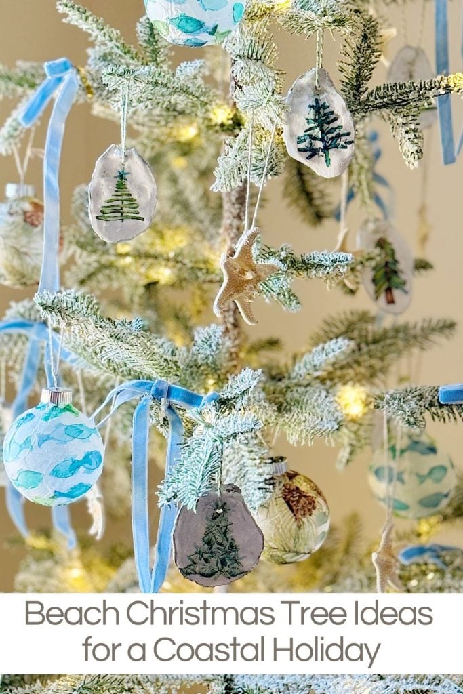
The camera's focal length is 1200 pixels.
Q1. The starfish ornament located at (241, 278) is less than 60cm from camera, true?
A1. No

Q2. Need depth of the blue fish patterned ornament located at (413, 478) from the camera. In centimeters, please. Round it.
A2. 121cm

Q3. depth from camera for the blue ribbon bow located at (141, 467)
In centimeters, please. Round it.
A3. 96cm

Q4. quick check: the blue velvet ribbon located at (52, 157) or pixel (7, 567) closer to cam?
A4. The blue velvet ribbon located at (52, 157)

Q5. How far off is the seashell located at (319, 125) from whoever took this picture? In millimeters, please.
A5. 888mm

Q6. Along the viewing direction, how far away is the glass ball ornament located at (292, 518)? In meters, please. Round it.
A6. 0.99m

